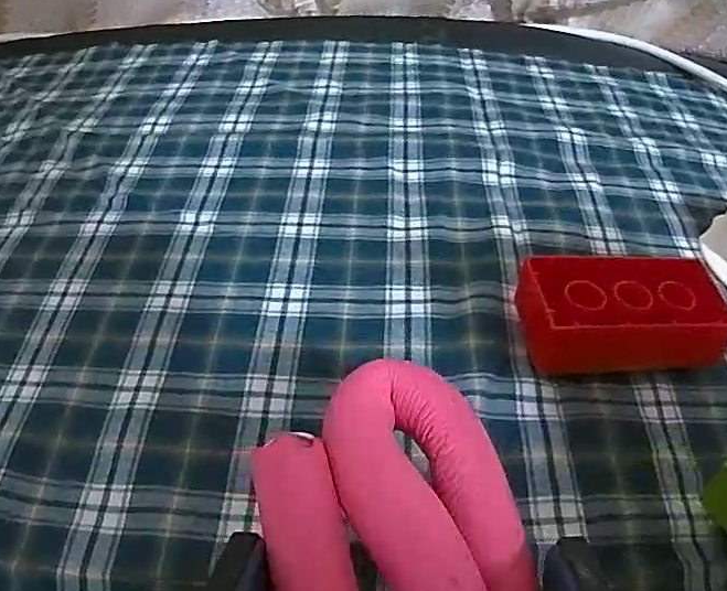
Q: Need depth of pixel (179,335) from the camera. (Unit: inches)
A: Around 8.0 inches.
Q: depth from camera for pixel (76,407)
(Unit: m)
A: I'd estimate 0.182 metres.
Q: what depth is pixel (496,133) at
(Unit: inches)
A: That's 11.9 inches.
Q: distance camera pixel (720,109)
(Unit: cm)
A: It's about 35.6 centimetres away.
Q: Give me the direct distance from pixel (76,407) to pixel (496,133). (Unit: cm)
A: They're about 21.4 centimetres apart.
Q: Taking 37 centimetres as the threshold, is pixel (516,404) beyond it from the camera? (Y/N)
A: N
